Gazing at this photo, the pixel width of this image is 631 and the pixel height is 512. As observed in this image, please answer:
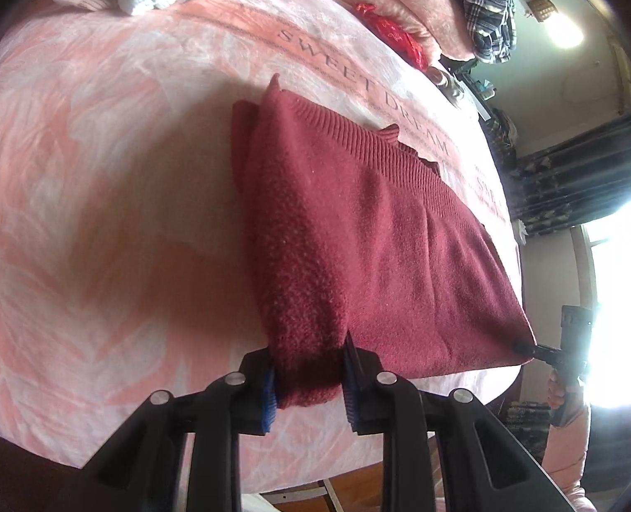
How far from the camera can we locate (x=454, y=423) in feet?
0.177

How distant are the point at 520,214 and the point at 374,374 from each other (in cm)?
268.9

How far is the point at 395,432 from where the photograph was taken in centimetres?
5.3

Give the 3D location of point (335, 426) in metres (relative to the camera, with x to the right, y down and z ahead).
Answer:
(0.020, 0.161, 0.203)

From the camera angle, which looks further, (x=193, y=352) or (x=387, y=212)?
(x=387, y=212)

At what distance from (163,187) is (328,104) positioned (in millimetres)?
234

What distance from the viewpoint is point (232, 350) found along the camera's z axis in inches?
6.80

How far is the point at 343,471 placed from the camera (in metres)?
0.195

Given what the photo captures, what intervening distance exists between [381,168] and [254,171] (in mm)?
152

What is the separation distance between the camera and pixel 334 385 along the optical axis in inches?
4.08

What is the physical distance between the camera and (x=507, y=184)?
200.1 centimetres

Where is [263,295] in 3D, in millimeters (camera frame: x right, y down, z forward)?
(-23, 18, 112)

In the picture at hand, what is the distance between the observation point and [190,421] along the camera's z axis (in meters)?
0.059

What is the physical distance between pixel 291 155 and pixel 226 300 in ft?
0.368

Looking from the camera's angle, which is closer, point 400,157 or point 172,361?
point 172,361

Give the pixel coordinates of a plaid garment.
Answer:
[493, 20]

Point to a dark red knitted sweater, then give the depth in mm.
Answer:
(363, 231), 193 mm

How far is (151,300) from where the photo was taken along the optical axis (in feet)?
0.490

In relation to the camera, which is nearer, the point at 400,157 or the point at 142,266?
the point at 142,266

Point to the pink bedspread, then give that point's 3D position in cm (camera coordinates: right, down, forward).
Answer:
[102,170], at (-16.6, -7.0, 14.0)
